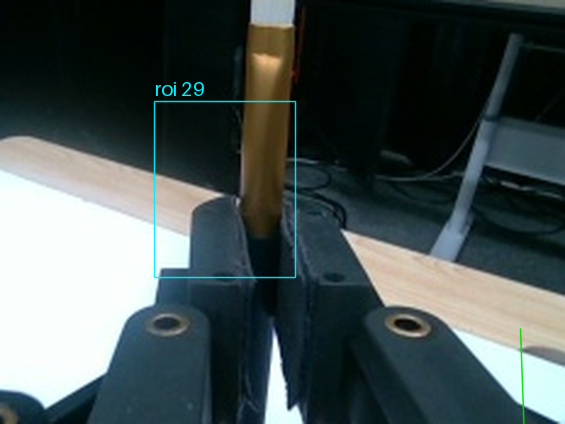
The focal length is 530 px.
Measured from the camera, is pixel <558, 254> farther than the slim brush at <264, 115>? yep
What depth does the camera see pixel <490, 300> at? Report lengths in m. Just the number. 0.38
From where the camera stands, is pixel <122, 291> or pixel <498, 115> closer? pixel <122, 291>
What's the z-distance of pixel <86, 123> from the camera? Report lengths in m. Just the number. 1.55
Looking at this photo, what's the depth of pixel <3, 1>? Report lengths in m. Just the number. 1.22
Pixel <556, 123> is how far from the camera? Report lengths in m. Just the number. 1.55
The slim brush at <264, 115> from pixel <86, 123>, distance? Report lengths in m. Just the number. 1.59
